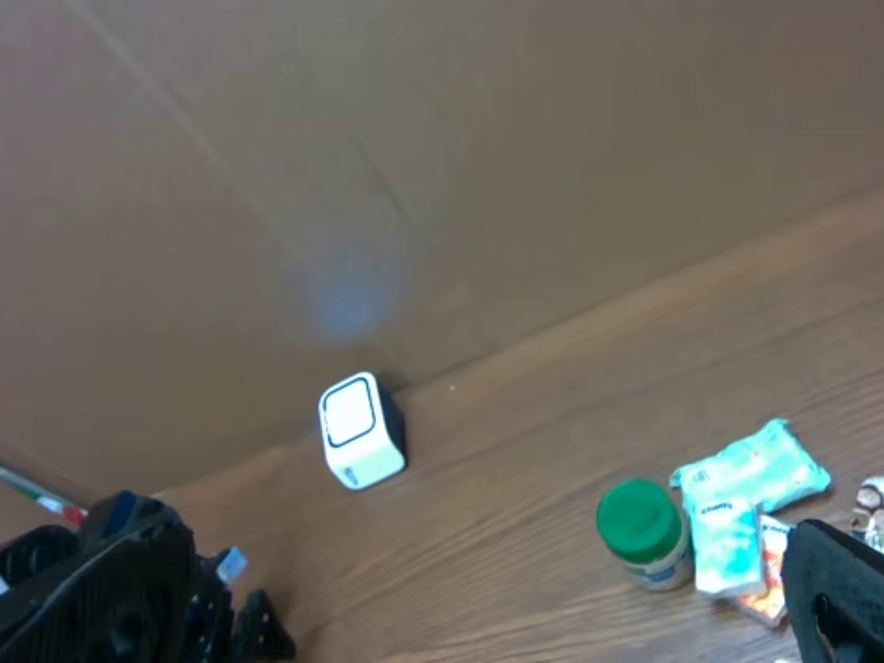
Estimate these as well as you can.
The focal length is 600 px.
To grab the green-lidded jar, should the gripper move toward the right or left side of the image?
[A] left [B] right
B

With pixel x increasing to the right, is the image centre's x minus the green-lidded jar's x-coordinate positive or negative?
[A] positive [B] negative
B

